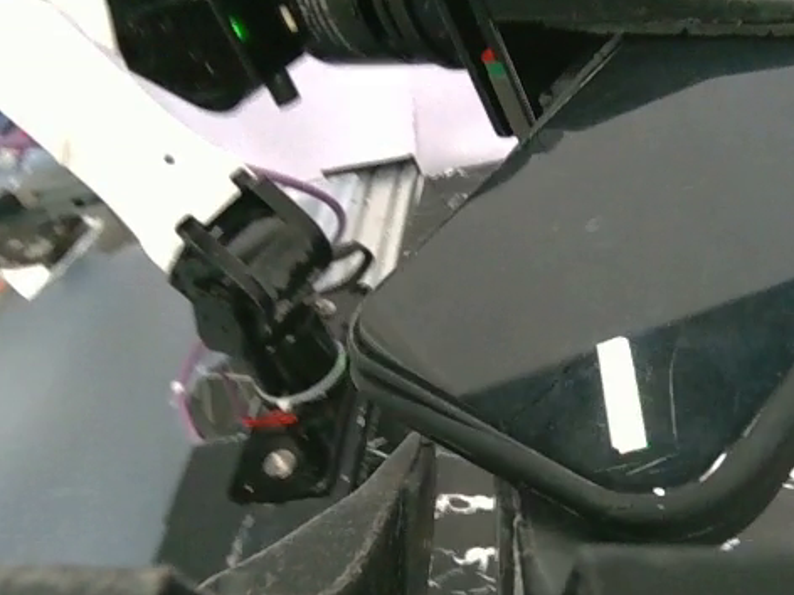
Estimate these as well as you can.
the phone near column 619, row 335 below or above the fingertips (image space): above
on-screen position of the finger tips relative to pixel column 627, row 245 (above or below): below
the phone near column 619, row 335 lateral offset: 2.4 cm right
